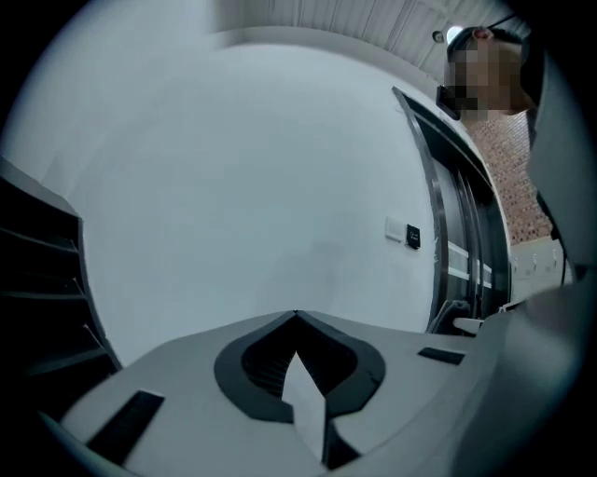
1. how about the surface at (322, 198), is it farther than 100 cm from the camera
No.
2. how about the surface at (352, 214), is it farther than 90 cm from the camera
No.
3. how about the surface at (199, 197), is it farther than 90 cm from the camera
No.
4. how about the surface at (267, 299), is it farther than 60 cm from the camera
No.
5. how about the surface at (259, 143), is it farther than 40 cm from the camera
Yes.
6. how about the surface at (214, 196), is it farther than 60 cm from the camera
No.
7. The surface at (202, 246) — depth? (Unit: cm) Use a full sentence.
Measured from the camera, the surface at (202, 246) is 37.8 cm away.
